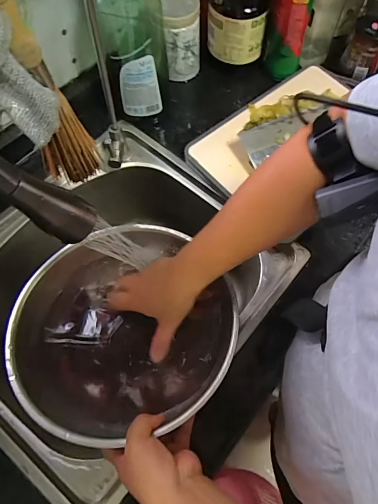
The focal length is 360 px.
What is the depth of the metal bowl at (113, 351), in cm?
45.9
